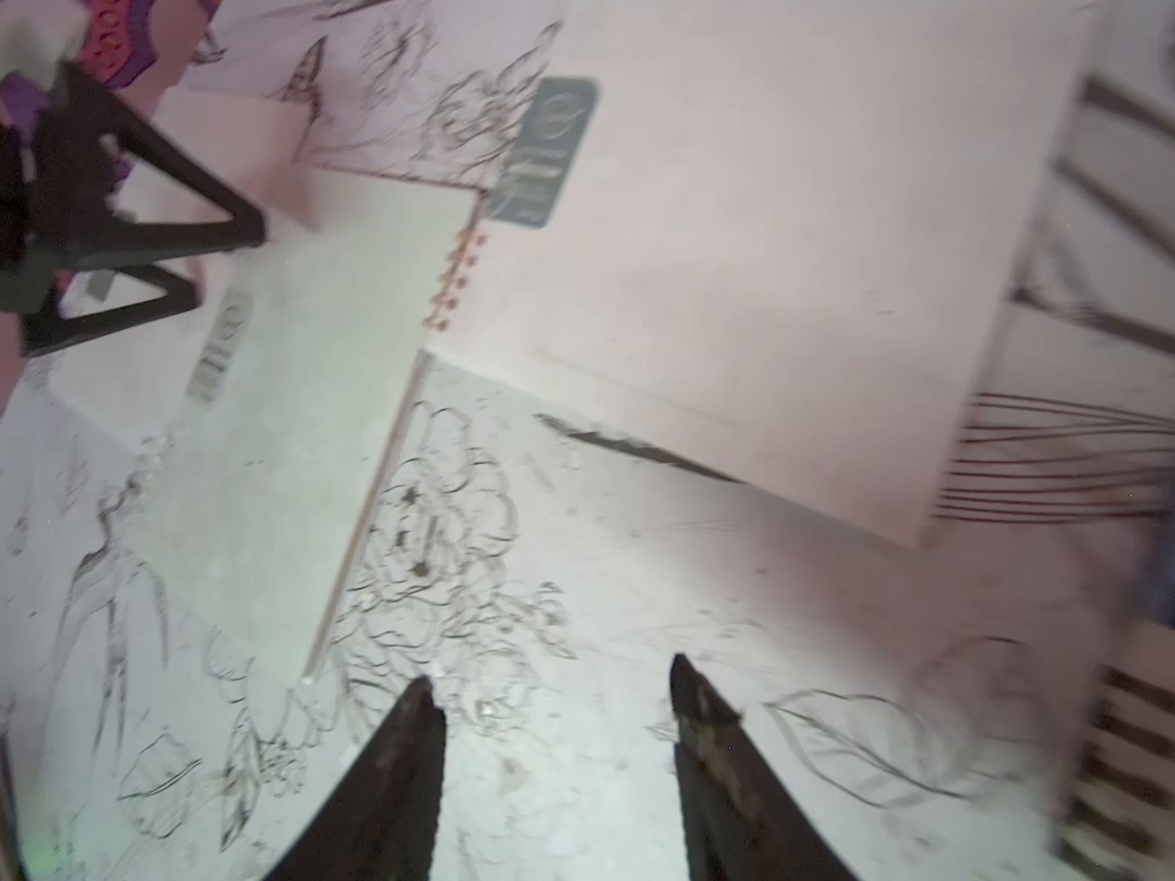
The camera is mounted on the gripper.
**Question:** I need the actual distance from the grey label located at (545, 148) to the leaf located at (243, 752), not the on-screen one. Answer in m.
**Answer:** 0.28 m or so.

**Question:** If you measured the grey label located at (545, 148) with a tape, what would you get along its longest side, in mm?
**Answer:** Looks like 66 mm.

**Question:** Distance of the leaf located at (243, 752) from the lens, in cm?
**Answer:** Roughly 23 cm.

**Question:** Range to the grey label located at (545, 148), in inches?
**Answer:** Estimated at 9 in.

